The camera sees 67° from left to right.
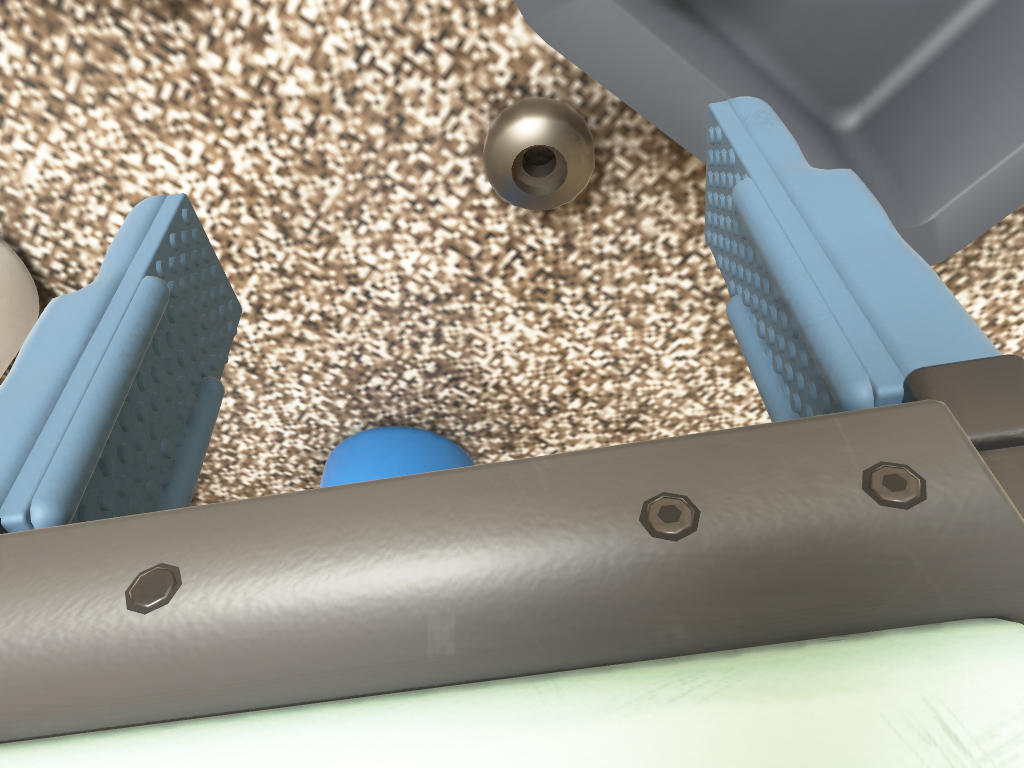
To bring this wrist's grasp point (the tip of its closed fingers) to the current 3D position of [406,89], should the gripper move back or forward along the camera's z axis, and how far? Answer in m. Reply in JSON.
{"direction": "forward", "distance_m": 0.068}

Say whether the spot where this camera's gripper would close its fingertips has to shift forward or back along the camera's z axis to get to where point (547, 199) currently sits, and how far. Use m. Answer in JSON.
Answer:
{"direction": "forward", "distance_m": 0.076}

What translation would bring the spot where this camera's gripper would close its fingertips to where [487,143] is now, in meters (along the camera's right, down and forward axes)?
(0.004, -0.035, 0.068)

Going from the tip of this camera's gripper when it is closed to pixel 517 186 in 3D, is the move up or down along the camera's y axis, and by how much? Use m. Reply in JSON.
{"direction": "up", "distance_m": 0.024}

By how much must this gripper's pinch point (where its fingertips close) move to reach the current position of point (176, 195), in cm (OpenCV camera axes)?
(-5.0, -0.2, -0.8)

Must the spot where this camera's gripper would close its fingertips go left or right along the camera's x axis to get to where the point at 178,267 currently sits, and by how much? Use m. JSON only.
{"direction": "left", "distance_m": 0.047}

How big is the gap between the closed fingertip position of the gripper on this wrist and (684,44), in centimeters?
6.3

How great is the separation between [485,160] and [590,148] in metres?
0.030

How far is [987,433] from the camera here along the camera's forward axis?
2.92 inches

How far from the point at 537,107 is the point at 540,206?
2.8 centimetres

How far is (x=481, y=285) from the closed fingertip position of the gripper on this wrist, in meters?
0.115

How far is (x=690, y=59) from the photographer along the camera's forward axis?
0.160 metres

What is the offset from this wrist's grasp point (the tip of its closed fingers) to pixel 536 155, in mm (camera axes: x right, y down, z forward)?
(18, -35, 82)

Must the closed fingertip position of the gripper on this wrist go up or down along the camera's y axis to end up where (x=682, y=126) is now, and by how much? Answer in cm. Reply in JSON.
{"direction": "up", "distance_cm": 2.3}

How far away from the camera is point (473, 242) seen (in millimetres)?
253

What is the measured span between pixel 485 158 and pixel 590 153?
30 mm

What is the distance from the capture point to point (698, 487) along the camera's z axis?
0.211 feet

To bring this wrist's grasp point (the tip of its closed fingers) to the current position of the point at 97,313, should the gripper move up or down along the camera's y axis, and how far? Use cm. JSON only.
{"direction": "down", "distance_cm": 2.2}

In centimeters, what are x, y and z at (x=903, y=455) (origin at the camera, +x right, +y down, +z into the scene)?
(3.2, 0.6, 6.4)

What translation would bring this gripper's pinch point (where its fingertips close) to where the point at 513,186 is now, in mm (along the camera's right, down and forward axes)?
(11, -24, 72)
